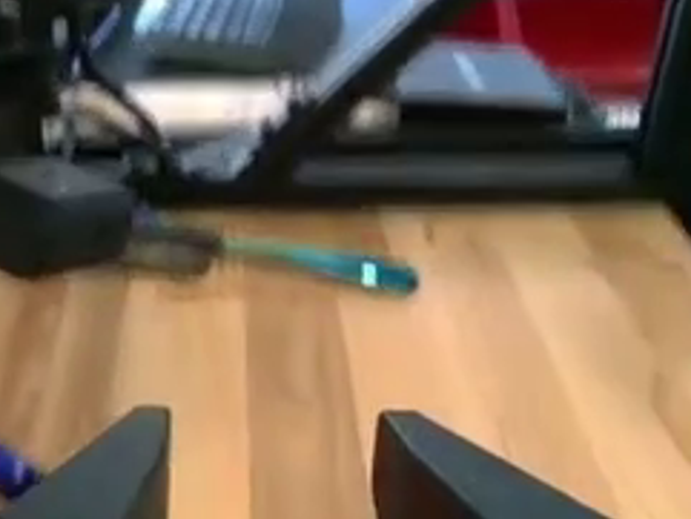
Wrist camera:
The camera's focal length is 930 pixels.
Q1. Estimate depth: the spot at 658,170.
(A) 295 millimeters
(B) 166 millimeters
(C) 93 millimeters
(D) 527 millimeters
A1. (D)

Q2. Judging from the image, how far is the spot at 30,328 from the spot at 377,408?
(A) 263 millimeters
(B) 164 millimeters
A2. (B)

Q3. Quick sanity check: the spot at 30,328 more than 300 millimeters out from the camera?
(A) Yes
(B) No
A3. (A)

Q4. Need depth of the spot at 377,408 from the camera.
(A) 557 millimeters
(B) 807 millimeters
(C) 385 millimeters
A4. (C)

